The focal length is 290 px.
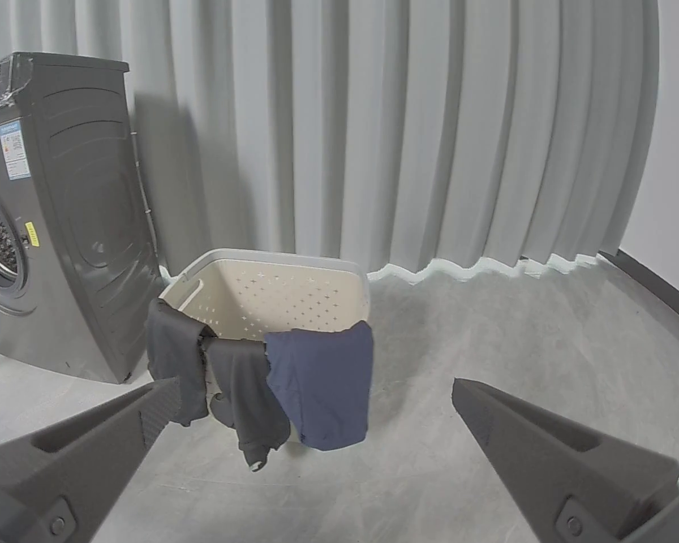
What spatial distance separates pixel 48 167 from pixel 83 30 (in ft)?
2.33

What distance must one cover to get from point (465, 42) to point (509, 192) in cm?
60.8

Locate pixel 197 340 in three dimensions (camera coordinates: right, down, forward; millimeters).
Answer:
(-218, 112, 427)

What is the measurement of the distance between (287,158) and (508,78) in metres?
0.84

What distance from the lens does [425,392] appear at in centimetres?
75.7

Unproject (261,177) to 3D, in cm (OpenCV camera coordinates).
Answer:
(-26.9, -32.4, 96.1)

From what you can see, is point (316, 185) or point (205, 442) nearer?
point (205, 442)

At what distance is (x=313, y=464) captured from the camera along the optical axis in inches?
22.98

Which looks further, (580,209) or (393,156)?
(580,209)

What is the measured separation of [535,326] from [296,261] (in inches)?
35.01

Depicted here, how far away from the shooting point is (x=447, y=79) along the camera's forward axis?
82.2cm

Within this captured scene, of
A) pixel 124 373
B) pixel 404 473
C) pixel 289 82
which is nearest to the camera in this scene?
pixel 404 473

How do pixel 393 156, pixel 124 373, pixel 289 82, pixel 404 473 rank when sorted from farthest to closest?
pixel 393 156, pixel 289 82, pixel 124 373, pixel 404 473

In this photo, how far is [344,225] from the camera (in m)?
1.15

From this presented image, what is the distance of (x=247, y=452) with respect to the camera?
0.46m

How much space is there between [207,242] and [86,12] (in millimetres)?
969

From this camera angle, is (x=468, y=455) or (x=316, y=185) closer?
(x=468, y=455)

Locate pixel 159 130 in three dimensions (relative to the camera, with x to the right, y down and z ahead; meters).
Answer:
(-0.615, -0.477, 0.827)

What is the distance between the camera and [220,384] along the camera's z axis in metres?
0.46

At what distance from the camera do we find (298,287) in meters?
0.68

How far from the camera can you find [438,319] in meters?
1.01

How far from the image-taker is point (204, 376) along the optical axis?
1.553 ft

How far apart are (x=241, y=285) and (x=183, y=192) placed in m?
0.55
